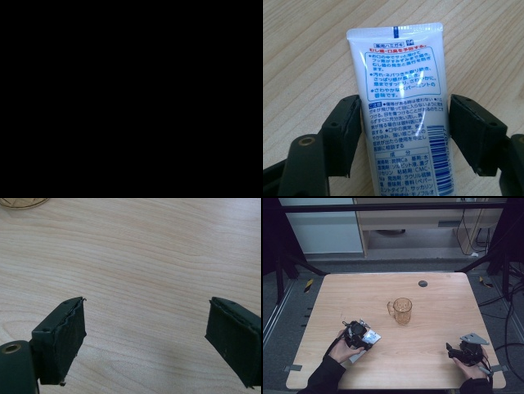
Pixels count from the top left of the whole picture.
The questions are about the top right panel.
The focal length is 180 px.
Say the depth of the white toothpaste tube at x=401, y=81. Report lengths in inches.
3.9 inches
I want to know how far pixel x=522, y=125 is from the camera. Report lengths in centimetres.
11.9 centimetres
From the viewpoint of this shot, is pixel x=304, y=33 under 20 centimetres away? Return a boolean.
true
